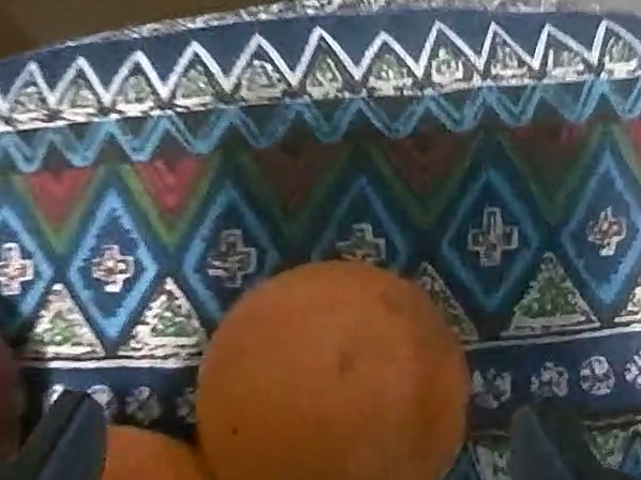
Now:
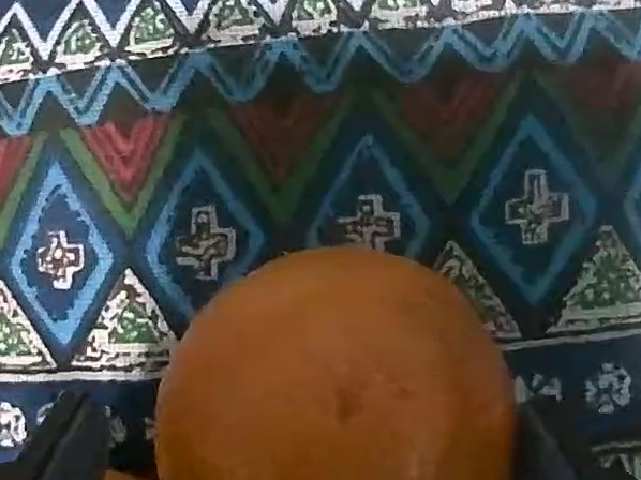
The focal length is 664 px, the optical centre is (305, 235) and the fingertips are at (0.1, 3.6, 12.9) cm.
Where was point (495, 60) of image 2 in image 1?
[463, 122]
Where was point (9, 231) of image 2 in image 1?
[69, 244]
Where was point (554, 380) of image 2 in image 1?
[505, 374]
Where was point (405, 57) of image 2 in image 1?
[393, 118]
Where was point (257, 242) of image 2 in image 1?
[273, 259]
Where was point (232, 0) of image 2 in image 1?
[259, 68]
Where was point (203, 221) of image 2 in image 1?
[231, 241]
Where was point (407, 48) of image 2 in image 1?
[395, 112]
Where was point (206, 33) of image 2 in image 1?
[239, 93]
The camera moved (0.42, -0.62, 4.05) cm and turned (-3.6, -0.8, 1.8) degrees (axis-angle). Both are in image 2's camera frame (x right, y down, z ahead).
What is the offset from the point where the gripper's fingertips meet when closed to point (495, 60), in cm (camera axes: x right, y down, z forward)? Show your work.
In image 1: (463, 122)
Lens distortion: too large to triangulate
Depth ~ 13.4 cm
Right of the camera ~ 4.1 cm
Down from the camera ~ -3.7 cm
From the fingertips = (right, down, depth) - fingertips = (4.1, -3.7, 13.4) - (0.1, 3.6, 12.9) = (4.0, -7.3, 0.5) cm
Between the fingers? no
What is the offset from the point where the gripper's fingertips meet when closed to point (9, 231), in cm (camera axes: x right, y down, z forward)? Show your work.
In image 1: (69, 244)
Lens distortion: too large to triangulate
Depth ~ 14.9 cm
Right of the camera ~ -7.2 cm
Down from the camera ~ -0.1 cm
From the fingertips = (right, down, depth) - fingertips = (-7.2, -0.1, 14.9) - (0.1, 3.6, 12.9) = (-7.3, -3.7, 2.0) cm
Between the fingers? no
